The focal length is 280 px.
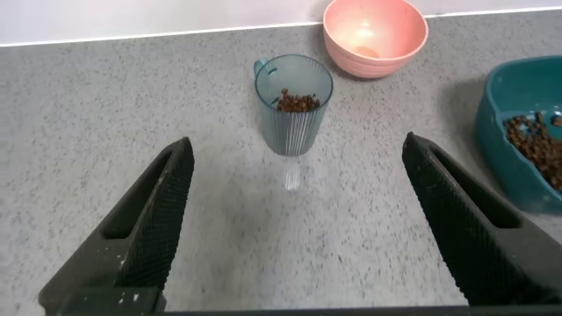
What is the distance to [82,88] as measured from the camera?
0.45 m

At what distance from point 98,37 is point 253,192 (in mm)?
403

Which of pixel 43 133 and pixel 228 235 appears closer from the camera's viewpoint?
pixel 228 235

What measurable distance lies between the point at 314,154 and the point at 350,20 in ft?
0.75

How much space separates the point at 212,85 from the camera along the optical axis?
1.464ft

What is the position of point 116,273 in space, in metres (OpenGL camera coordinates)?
(-0.037, -0.027, -0.066)

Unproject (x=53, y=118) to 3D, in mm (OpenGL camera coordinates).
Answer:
(-332, 58, -419)

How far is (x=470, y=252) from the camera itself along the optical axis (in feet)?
0.27

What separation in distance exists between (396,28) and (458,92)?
0.14m

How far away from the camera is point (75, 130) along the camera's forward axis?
0.41 m

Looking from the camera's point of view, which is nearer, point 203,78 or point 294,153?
point 294,153

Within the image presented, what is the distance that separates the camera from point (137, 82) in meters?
0.45

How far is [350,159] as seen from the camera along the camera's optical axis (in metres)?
0.38

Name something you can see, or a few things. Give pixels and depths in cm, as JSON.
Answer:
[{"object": "cup", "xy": [294, 118], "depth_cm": 29.5}]

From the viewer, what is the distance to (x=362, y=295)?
11.98 inches

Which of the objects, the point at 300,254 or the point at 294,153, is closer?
the point at 300,254

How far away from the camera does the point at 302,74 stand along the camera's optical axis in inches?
13.21

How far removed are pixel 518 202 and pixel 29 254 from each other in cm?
58.1
